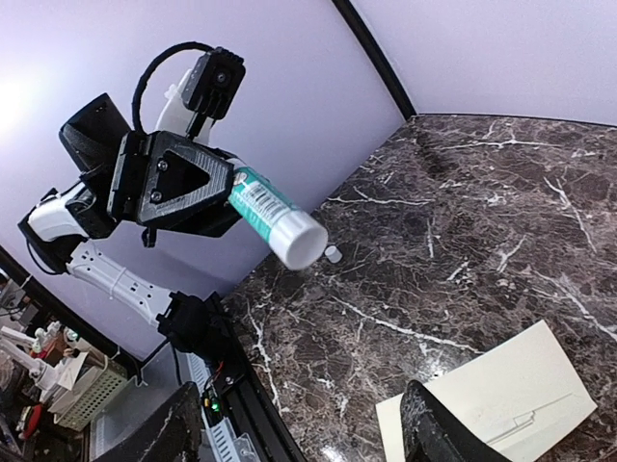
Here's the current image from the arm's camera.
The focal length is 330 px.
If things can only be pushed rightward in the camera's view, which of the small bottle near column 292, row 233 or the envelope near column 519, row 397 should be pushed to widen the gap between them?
The envelope.
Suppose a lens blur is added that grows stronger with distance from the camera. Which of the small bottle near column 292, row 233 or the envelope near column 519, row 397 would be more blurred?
The envelope.
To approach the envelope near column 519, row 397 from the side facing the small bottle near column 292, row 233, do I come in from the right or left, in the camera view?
Left.
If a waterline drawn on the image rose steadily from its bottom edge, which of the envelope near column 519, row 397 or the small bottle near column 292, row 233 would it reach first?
The envelope.
